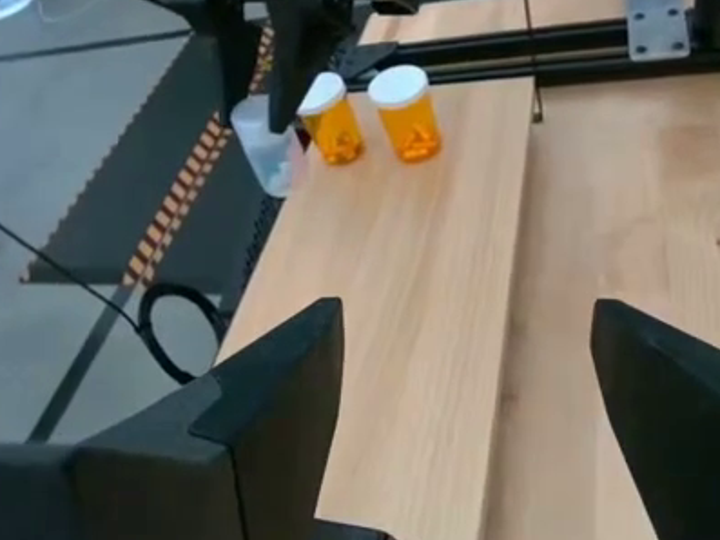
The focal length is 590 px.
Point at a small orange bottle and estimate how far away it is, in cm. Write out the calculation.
Location: (398, 89)
Edge pixels: (393, 67), (415, 160)
Apparent size = sqrt((415 - 393)^2 + (160 - 67)^2) = 96 px
Physical size ≈ 7.4 cm
Depth = focal length * physical size / apparent size = 590 * 7.4 / 96 = 45.5 cm
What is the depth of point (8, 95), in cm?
296.7
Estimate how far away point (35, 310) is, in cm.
186.5
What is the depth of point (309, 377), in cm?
8.3
